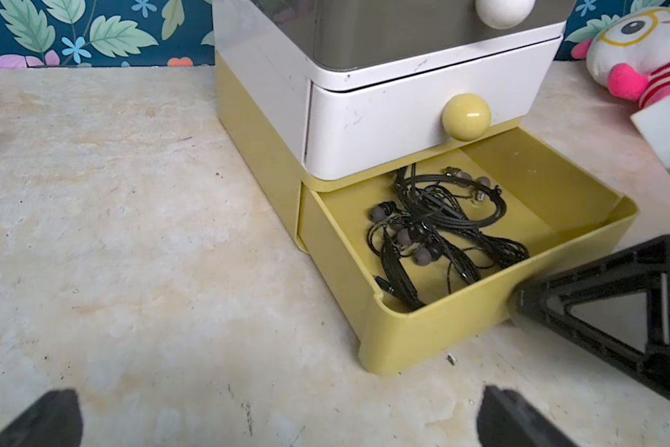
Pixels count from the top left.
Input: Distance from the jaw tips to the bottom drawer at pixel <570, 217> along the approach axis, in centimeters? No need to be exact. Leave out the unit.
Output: 20
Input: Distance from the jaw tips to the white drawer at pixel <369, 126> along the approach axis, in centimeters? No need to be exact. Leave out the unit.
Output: 18
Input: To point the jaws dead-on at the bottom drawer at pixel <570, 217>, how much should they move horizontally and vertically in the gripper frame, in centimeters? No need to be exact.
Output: 21 right, 9 down
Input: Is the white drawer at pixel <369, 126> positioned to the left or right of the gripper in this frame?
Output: right
